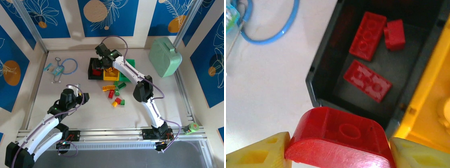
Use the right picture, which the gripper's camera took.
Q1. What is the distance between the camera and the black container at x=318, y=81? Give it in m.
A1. Roughly 0.208 metres from the viewpoint.

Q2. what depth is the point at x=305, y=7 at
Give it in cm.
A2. Maybe 29.8 centimetres.

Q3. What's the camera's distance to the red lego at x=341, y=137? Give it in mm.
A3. Its depth is about 78 millimetres.

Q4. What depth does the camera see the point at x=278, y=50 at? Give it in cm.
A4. The camera is 31.2 centimetres from the point at x=278, y=50.

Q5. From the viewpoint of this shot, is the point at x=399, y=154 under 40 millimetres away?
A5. nope

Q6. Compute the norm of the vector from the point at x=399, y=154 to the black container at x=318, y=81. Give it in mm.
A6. I get 149 millimetres.

